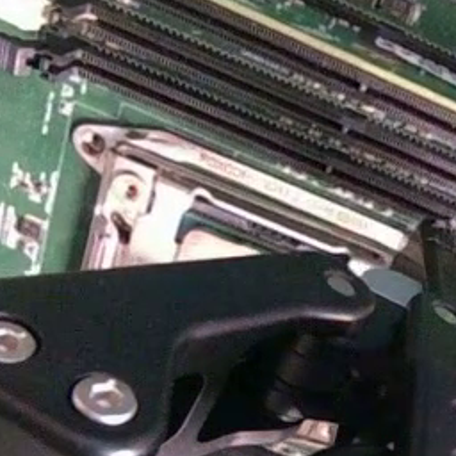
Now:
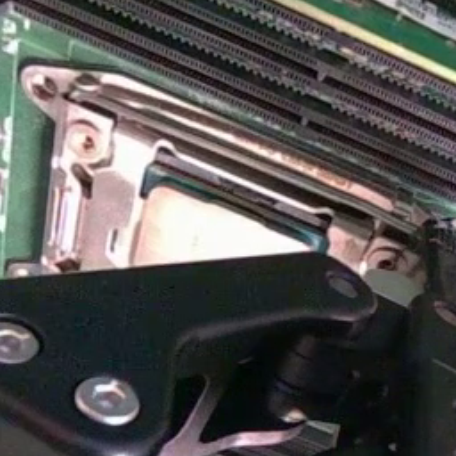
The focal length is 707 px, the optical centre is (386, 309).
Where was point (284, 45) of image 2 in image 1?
[314, 103]
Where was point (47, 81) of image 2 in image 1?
[95, 138]
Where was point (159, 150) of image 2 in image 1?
[195, 198]
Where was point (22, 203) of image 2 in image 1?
[57, 253]
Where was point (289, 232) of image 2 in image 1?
hidden
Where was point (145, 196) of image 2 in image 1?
[179, 241]
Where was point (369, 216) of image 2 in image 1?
[382, 256]
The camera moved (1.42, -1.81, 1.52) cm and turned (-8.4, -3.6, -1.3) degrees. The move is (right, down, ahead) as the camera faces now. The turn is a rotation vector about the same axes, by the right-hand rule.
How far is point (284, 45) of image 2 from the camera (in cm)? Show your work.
In image 1: (314, 103)
Lens distortion: small
With the camera's turn undone = (314, 103) rotated by (8.4, 3.6, 1.3) degrees = (362, -15)
Shift in x = 362 - 284 = 78 px
Pixels from centre = 362 - 386 = -24 px
Depth = (focal length * move right - pixels from centre * move ahead) / shift = (707 * 1.42 - (-24) * 1.52) / 78 = (1003.94 - (-36.48)) / 78 = 1040.42 / 78 = 13.3 cm
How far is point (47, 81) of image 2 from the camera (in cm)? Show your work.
In image 1: (95, 138)
Lens distortion: small
With the camera's turn undone = (95, 138) rotated by (8.4, 3.6, 1.3) degrees = (138, 23)
Shift in x = 138 - 47 = 91 px
Pixels from centre = 138 - 386 = -248 px
Depth = (focal length * move right - pixels from centre * move ahead) / shift = (707 * 1.42 - (-248) * 1.52) / 91 = (1003.94 - (-376.96)) / 91 = 1380.9 / 91 = 15.2 cm
